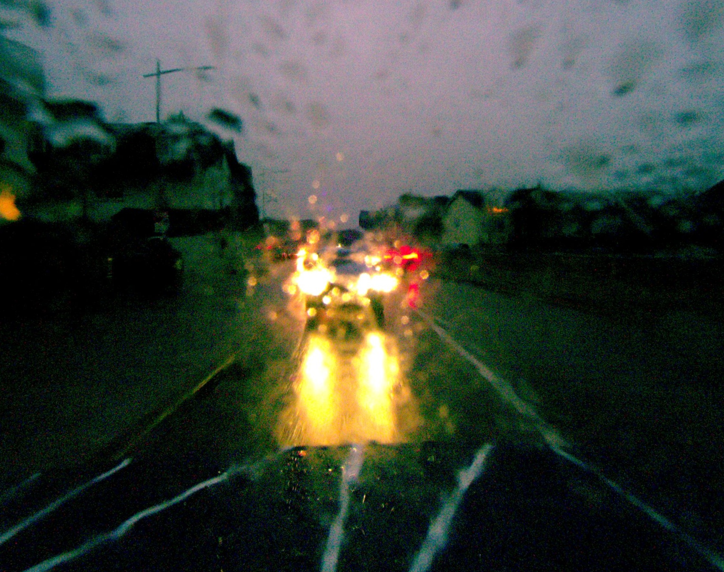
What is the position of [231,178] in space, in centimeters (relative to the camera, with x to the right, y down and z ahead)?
(-1155, -954, 3314)

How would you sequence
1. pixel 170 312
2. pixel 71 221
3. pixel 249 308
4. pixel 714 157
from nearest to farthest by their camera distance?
pixel 170 312 → pixel 249 308 → pixel 714 157 → pixel 71 221

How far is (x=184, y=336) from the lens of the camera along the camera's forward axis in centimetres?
724

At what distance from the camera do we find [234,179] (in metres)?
33.4

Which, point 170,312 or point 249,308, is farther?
point 249,308

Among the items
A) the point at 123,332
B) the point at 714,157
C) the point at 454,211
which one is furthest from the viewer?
the point at 454,211

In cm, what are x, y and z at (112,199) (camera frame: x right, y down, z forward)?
(-1569, -549, 2376)

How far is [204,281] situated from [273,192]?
17869 millimetres

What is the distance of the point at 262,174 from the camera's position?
33.4 m

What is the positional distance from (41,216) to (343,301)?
974 inches

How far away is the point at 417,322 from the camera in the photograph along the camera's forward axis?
846 cm

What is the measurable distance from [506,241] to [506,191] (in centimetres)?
960

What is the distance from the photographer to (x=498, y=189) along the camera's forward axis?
52.6 metres

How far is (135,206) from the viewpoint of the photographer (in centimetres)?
2391

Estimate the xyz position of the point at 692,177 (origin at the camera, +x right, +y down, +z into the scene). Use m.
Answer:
(16.21, -5.34, 18.67)

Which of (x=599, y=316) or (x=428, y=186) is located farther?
(x=428, y=186)

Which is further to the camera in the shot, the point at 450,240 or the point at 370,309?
the point at 450,240

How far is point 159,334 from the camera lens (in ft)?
24.0

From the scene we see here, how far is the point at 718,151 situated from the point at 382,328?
807 inches

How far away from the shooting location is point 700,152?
18.6 metres

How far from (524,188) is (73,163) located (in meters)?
44.6

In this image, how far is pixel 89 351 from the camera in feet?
19.9

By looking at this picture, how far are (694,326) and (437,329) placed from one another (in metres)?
4.38
